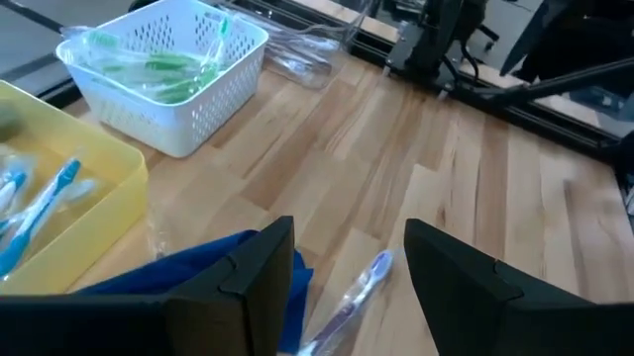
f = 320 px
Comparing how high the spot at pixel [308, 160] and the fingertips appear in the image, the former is higher.
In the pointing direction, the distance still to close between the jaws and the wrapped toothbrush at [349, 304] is 142 millimeters.
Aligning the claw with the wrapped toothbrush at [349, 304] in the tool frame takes 17 millimeters right and 152 millimeters down.
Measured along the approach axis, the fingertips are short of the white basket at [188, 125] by 232 millimeters.
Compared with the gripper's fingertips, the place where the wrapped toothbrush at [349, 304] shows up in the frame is lower.
